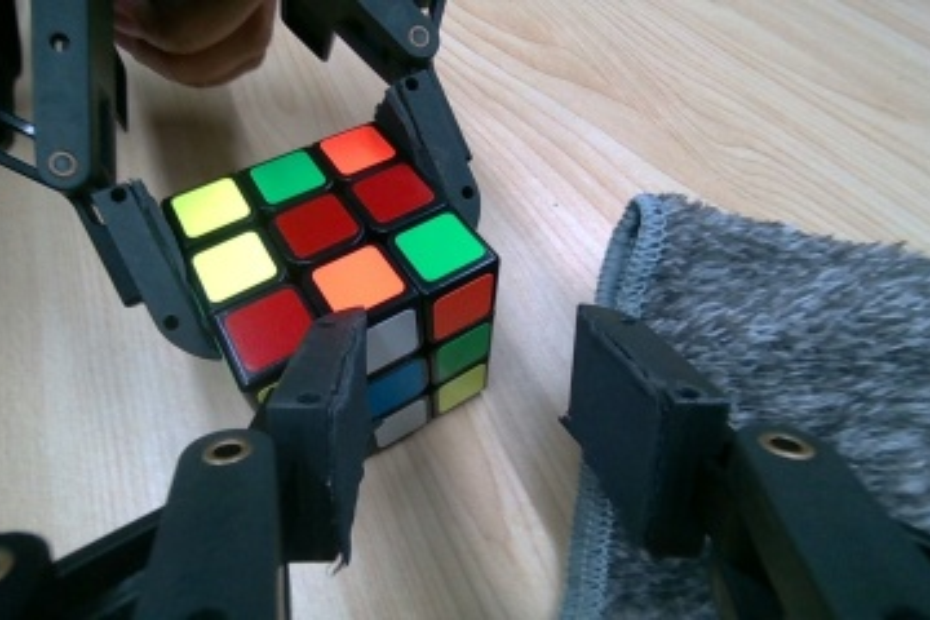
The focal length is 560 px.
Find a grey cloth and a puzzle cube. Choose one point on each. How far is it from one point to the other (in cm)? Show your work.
Grey cloth: pixel (807, 337), depth ~ 11.9 cm
Puzzle cube: pixel (342, 272), depth ~ 11.6 cm
Gap across the image ~ 9.9 cm
Depth gap = 11.9 - 11.6 = 0.3 cm
Straight-line distance = sqrt(gap across the image**2 + depth gap**2) = sqrt(9.9**2 + 0.3**2) = 9.9 cm
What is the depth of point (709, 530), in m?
0.072
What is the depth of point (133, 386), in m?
0.163
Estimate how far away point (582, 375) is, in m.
0.098
